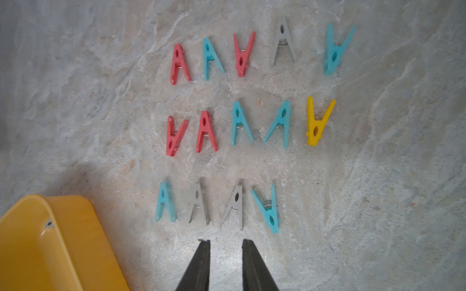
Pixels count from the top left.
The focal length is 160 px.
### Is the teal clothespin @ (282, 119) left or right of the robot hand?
right

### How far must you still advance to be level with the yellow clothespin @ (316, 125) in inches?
4.8

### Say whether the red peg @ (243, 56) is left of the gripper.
No.

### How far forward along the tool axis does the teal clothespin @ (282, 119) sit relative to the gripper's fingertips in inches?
5.3

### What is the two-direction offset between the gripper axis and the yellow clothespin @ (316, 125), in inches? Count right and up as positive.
4.1, 1.2

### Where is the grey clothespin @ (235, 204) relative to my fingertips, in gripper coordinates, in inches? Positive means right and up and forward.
0.4, -2.5, 4.0

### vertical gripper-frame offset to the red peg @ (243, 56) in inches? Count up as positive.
3.9

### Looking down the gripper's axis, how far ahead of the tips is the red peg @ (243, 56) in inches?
7.3

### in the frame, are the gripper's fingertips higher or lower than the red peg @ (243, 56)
Lower.

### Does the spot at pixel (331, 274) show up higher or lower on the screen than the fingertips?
Lower.

